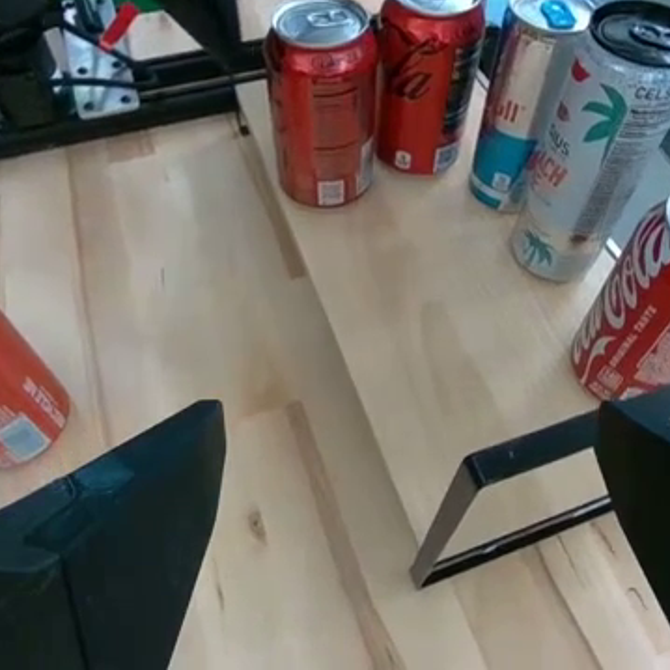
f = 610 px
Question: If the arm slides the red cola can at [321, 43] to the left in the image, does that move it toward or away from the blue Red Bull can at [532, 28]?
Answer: Away from

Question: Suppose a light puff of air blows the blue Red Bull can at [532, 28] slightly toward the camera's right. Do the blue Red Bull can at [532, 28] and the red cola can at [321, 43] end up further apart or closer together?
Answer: Further apart

